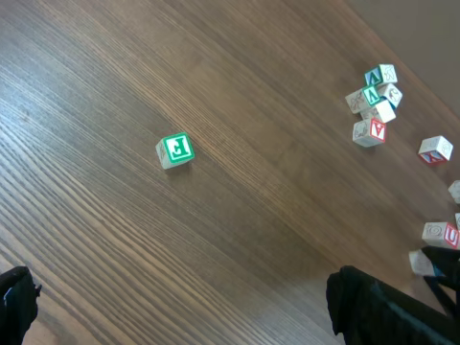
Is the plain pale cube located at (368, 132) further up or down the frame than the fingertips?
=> up
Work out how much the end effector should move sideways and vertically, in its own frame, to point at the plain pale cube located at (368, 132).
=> 25.7 cm right / 6.9 cm down
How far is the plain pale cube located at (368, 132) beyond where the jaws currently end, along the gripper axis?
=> 34.7 cm
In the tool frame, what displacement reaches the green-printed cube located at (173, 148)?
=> 1.3 cm left / 5.0 cm down / 23.8 cm forward
